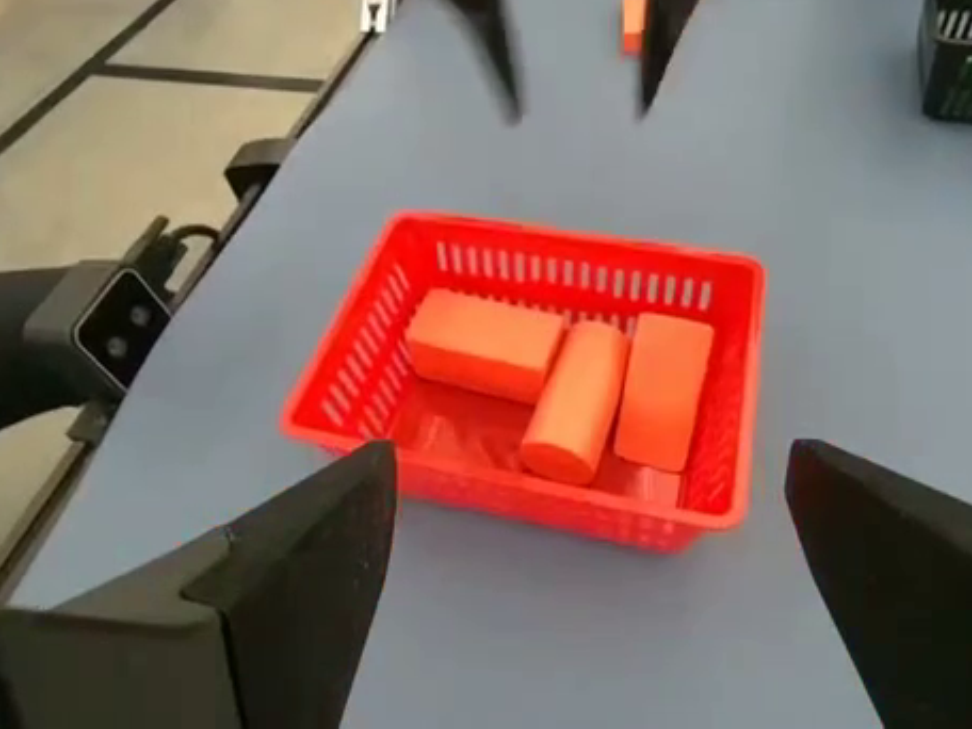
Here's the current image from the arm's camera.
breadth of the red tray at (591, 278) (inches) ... 6
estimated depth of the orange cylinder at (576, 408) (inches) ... 10
